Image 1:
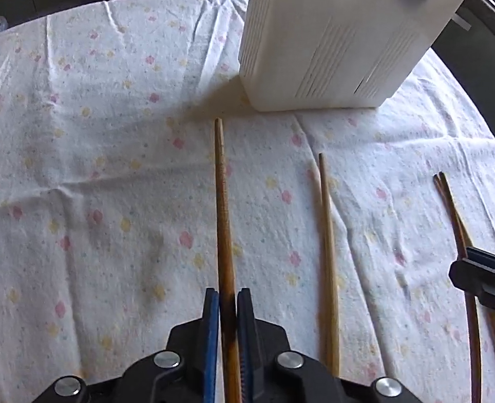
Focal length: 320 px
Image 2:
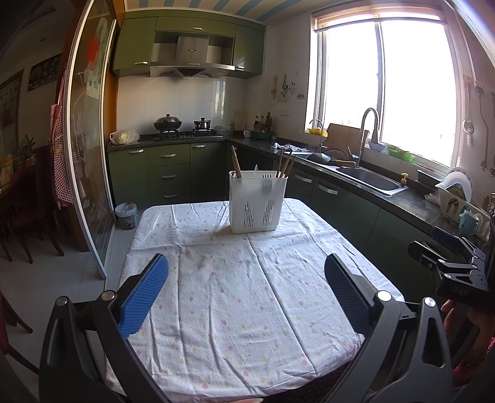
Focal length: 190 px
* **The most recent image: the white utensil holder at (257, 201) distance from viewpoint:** 48 centimetres
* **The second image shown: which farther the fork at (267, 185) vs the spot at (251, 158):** the spot at (251, 158)
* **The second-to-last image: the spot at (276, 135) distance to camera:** 23 centimetres
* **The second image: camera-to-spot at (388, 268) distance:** 60 centimetres
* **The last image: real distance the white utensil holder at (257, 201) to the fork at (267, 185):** 5 centimetres
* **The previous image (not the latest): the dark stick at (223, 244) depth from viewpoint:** 14 centimetres
